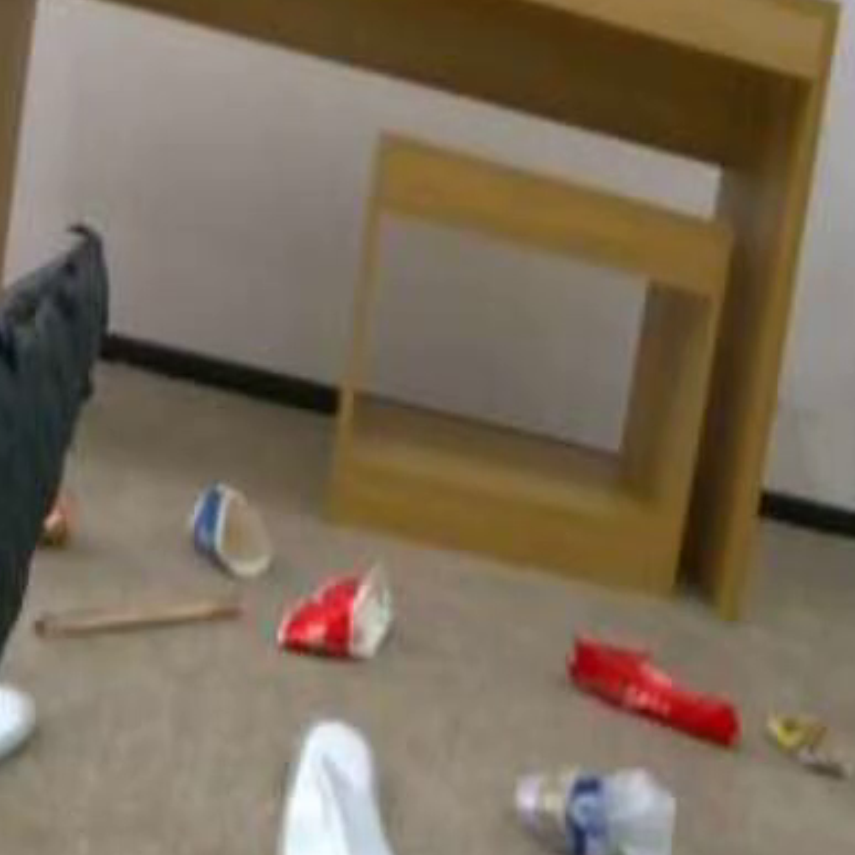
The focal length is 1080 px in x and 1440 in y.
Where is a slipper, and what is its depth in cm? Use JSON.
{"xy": [336, 827], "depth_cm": 92.7}
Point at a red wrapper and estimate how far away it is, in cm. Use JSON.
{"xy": [648, 694], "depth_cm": 132.7}
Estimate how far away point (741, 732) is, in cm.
136.3
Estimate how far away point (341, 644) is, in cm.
127.7
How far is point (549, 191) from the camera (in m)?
1.669
